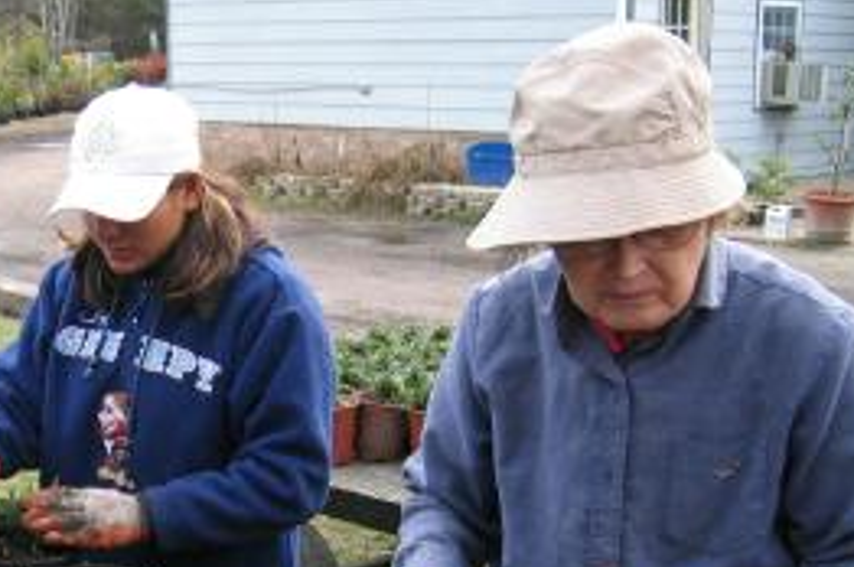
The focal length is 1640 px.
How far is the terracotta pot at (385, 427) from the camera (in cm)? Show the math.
Edges: (382, 402), (382, 463)
Physical size ~ 20.2 cm
Size in the image = 463 - 402 = 61 px
Distance = focal length * physical size / size in the image = 1640 * 20.2 / 61 = 543.1 cm
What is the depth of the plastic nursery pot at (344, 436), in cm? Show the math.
Edges: (346, 399), (343, 466)
Physical size ~ 22.1 cm
Size in the image = sqrt((346 - 343)**2 + (466 - 399)**2) = 67 px
Distance = focal length * physical size / size in the image = 1640 * 22.1 / 67 = 541.0 cm
